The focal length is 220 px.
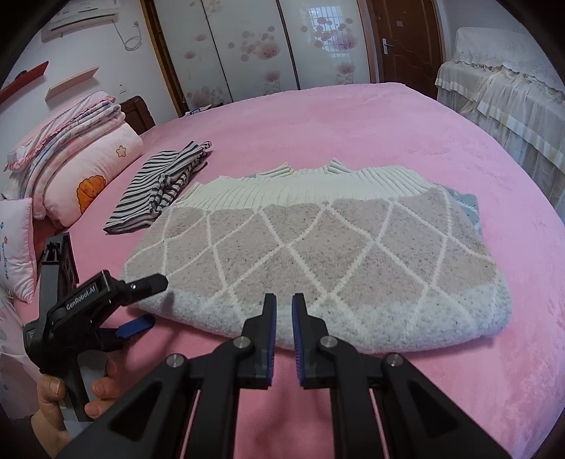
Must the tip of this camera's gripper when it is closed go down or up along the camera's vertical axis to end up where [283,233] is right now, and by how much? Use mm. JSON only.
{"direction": "up", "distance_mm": 47}

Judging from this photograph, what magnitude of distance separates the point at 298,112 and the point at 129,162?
85.9 centimetres

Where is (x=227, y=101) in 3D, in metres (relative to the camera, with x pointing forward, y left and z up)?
(1.890, 0.598, 1.496)

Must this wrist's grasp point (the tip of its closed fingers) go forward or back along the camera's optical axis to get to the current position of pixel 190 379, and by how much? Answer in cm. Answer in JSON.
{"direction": "back", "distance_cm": 7.0}

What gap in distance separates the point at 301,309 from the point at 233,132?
2.423ft

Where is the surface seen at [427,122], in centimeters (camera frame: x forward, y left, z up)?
(45.0, -41.5, 34.6)

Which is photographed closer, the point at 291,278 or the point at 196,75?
the point at 291,278

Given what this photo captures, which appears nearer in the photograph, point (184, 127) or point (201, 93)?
point (184, 127)

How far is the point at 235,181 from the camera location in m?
0.359

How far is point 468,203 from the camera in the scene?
21.0 cm

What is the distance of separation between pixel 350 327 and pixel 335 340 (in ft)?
0.259

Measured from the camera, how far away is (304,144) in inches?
17.71

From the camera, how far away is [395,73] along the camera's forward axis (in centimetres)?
174.4

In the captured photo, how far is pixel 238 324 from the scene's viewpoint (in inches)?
6.57

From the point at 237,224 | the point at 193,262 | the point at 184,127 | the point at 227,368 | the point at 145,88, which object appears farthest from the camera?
the point at 145,88

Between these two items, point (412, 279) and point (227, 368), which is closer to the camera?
point (227, 368)

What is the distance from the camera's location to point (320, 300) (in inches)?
6.46

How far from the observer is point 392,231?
202mm

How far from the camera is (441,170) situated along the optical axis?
292 millimetres

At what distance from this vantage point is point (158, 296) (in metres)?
0.196

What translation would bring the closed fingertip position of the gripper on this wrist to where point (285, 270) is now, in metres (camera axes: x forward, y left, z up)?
(0.063, 0.000, 0.012)

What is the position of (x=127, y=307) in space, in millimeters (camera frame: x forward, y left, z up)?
(233, 217, -90)

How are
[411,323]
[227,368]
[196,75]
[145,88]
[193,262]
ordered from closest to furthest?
[227,368]
[411,323]
[193,262]
[145,88]
[196,75]

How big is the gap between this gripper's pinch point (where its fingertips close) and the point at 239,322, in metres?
0.061

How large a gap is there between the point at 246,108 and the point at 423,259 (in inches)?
46.60

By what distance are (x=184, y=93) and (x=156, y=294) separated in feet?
8.502

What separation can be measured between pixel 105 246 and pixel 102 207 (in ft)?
1.022
